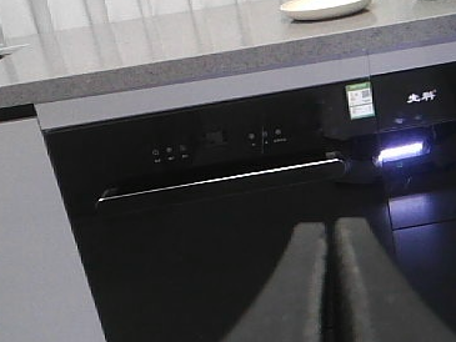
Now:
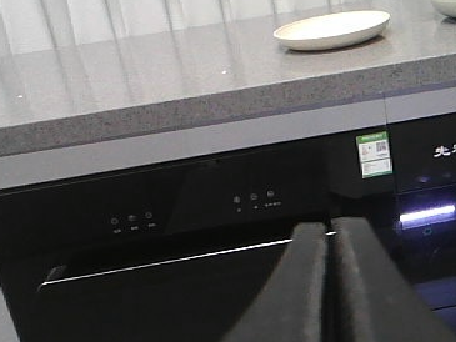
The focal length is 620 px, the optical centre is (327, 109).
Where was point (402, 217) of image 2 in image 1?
[382, 152]
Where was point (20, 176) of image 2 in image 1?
[82, 115]
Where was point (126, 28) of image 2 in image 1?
[152, 8]
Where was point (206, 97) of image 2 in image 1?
[228, 53]
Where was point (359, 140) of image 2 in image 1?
[348, 88]
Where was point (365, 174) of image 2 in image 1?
[353, 116]
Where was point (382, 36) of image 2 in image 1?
[368, 9]
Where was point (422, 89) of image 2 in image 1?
[397, 47]
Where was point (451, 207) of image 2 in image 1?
[420, 144]
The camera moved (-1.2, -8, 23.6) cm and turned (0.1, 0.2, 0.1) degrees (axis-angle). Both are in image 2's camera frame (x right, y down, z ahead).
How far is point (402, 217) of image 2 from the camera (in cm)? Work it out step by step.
Match in image 1: (382, 152)
Lens distortion: small
Corrected for the turn = (382, 152) rotated by (-0.1, -0.2, -0.1) degrees = (380, 153)
Parallax in y = 153 - 217 = -64 px
Pixels from centre = 153 - 109 = 44 px
Depth = (focal length * move down - pixels from centre * move ahead) / parallax = (620 * (-8) - 44 * 23.6) / (-64) = (-4960 - 1038.4) / (-64) = -5998.4 / (-64) = 93.7 cm
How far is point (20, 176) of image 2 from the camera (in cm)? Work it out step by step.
Match in image 1: (82, 115)
Lens distortion: small
Corrected for the turn = (82, 115) rotated by (-0.1, -0.2, -0.1) degrees = (80, 117)
Parallax in x = 80 - 20 = 60 px
Pixels from centre = 80 - 327 = -247 px
Depth = (focal length * move right - pixels from centre * move ahead) / parallax = (620 * (-1.2) - (-247) * 23.6) / 60 = (-744 - (-5829.2)) / 60 = 5085.2 / 60 = 84.8 cm
